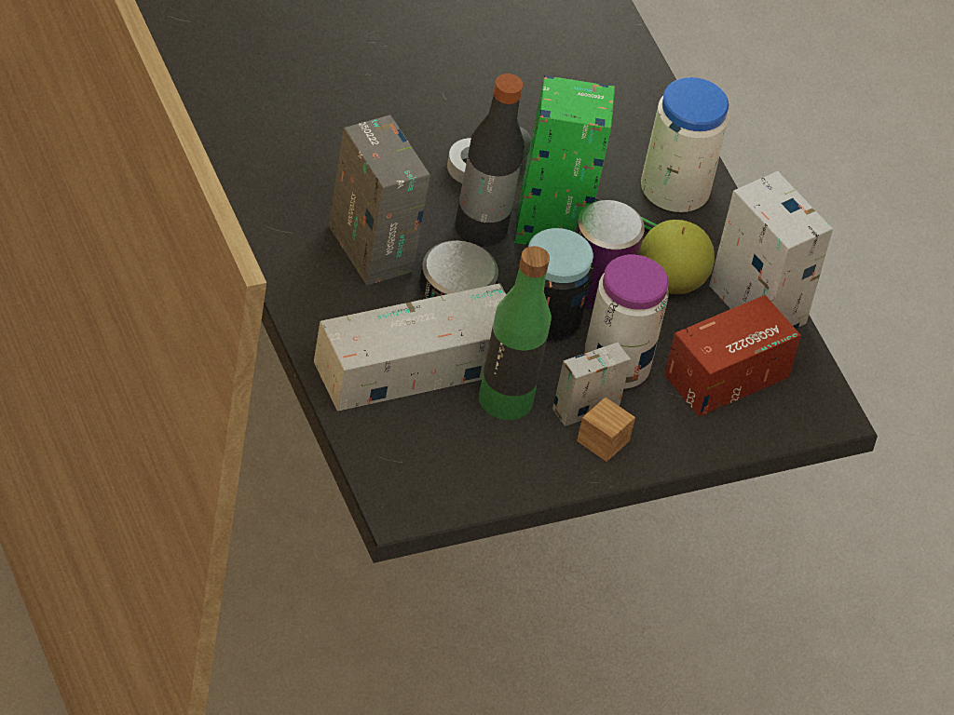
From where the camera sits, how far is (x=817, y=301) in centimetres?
579.2

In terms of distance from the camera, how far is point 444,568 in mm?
5405

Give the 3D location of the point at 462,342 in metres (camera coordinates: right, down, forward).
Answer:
(-0.016, -0.017, 4.698)

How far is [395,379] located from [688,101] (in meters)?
0.48

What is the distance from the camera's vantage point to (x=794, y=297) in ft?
15.80

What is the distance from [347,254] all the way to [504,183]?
19.4cm

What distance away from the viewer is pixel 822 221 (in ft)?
15.64

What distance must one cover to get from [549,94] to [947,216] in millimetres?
1290

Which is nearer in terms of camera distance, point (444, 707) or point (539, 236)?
point (539, 236)

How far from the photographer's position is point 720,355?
15.520 feet

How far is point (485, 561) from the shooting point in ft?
17.79

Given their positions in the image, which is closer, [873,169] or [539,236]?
[539,236]

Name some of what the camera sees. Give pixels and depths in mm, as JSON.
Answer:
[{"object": "box", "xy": [591, 382], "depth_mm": 4690}]

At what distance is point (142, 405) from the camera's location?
4.60 metres

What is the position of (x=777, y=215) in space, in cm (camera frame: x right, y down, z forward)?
(32.9, -15.6, 476.2)

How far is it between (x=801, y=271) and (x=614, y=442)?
0.30 meters

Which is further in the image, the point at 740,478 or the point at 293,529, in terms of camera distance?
the point at 293,529

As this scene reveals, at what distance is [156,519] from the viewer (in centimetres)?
463.3
